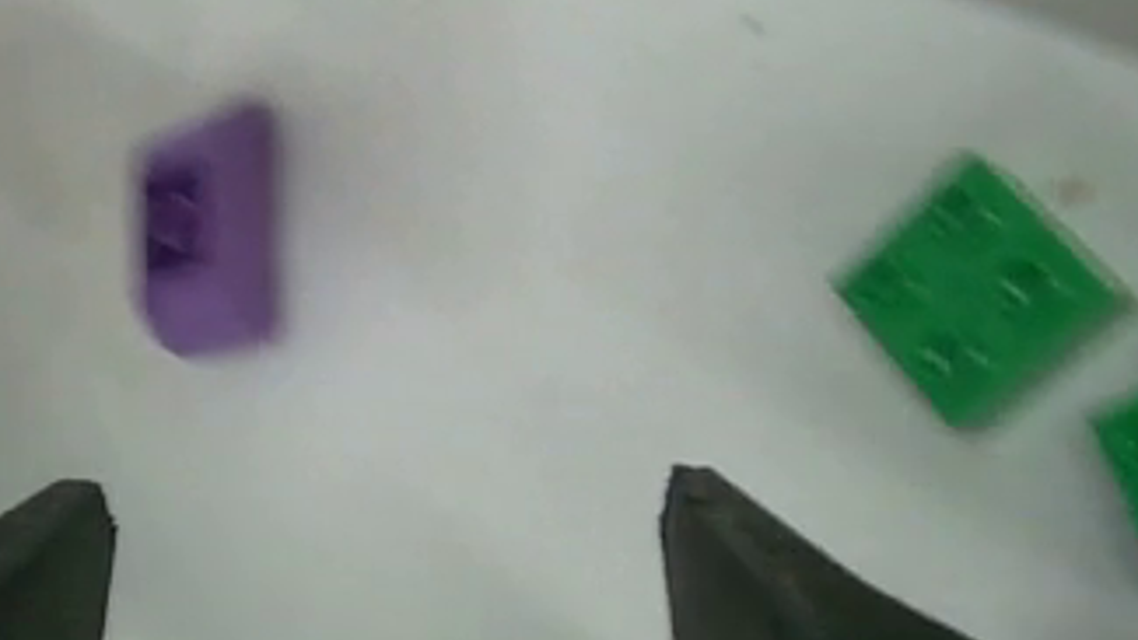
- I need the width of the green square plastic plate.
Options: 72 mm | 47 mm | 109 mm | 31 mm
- 31 mm
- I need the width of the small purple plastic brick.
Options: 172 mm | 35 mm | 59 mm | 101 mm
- 35 mm
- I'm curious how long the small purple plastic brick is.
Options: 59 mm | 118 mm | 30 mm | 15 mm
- 59 mm
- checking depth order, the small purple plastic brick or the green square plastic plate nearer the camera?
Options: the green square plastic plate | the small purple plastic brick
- the green square plastic plate
